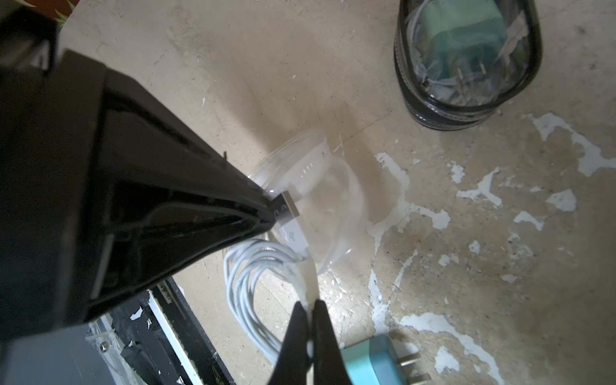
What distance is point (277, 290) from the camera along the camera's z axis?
0.191 meters

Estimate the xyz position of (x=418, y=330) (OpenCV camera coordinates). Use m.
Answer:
(0.082, 0.095, 0.159)

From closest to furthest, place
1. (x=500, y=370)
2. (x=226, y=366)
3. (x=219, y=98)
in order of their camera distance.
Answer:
(x=500, y=370), (x=226, y=366), (x=219, y=98)

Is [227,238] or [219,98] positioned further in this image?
[219,98]

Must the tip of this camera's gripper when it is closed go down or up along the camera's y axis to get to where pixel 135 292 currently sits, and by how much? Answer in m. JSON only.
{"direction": "up", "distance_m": 0.017}

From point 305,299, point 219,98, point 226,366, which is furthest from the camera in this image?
point 219,98

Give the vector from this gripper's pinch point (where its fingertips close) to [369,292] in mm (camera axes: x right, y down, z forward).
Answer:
(49, 23, 75)

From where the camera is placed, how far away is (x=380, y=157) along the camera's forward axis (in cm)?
17.7

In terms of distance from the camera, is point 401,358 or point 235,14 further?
point 235,14

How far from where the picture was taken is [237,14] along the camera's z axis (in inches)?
9.08

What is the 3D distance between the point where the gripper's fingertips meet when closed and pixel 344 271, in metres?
0.088

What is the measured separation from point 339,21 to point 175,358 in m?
0.341

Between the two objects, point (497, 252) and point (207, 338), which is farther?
point (207, 338)

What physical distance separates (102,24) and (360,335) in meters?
0.468

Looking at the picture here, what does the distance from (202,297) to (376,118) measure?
0.225 m

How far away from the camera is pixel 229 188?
0.266ft

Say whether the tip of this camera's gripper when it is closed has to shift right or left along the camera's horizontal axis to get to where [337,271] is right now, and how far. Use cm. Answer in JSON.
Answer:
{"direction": "right", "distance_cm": 2.5}

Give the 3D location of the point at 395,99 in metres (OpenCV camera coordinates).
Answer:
(0.073, -0.071, 0.178)

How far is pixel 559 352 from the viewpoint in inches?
5.38

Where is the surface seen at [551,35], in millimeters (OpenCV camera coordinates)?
(174, -103, 153)

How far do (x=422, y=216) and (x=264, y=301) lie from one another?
15.0cm

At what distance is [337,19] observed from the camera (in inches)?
7.79

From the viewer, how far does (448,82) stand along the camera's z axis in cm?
14.9

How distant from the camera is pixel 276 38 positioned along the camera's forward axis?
21.4cm

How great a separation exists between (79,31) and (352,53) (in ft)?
1.298

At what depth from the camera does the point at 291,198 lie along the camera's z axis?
106 mm

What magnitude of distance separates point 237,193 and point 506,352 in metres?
0.198
